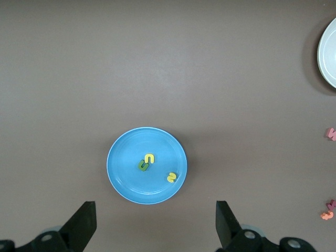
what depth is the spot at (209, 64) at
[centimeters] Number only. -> 49.6
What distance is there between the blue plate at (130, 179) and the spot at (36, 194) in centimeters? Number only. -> 25.2
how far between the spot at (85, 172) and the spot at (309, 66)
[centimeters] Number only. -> 62.8
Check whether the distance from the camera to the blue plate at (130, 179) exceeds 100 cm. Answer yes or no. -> no
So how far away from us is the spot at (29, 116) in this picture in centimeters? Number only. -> 50.2
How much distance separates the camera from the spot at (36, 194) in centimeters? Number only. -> 52.9
